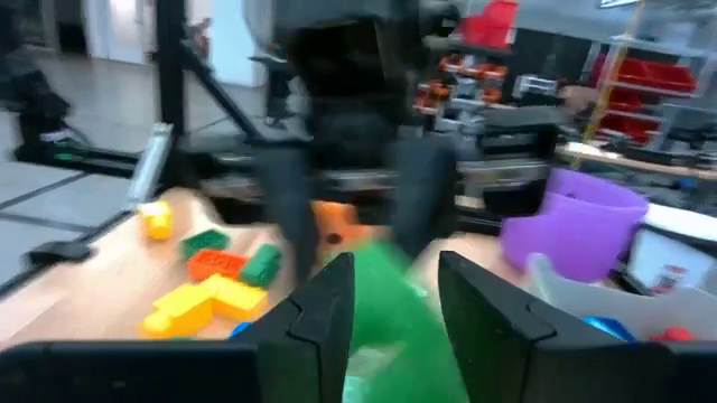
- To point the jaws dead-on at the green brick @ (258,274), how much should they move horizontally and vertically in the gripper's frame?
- 11.9 centimeters left, then 14.9 centimeters down.
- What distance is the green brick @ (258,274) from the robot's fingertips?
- About 30.2 centimeters.
